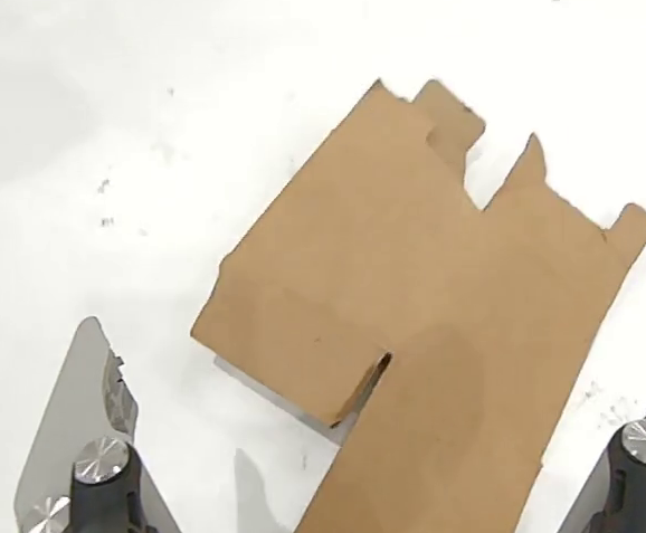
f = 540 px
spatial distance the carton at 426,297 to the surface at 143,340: 0.124 metres
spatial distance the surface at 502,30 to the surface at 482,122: 0.093 metres
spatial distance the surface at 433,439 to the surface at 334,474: 0.041 metres
